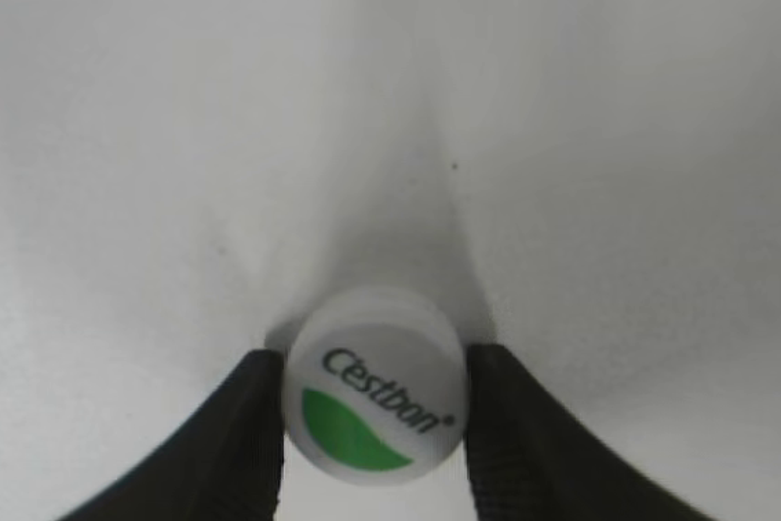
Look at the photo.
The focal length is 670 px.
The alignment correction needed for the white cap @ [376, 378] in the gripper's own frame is 0 mm left and 13 mm up.
